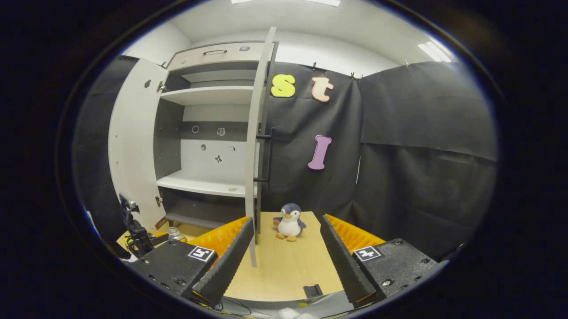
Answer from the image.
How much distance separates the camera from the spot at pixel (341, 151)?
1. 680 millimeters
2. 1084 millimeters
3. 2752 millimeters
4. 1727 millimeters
2
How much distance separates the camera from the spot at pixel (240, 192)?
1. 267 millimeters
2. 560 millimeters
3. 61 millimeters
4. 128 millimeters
2
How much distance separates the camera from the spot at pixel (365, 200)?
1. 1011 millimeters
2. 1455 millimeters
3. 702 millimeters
1
